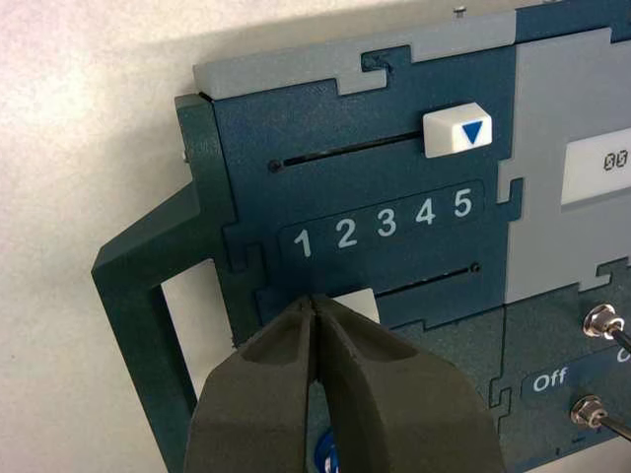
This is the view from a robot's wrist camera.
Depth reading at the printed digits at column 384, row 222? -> 0.149 m
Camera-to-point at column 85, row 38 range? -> 0.176 m
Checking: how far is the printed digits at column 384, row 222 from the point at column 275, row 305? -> 0.047 m
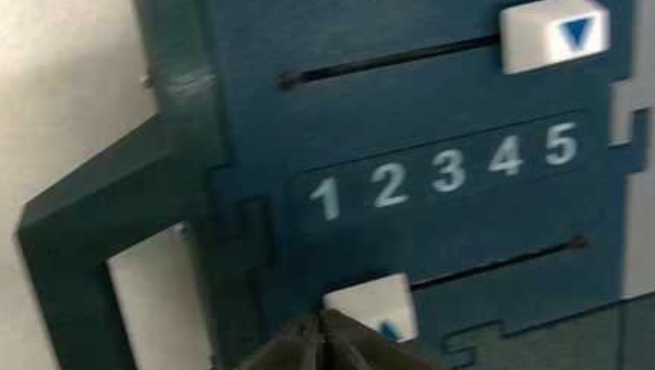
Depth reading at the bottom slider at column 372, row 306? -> 0.156 m
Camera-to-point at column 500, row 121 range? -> 0.158 m
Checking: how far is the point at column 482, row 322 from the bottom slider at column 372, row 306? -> 0.035 m
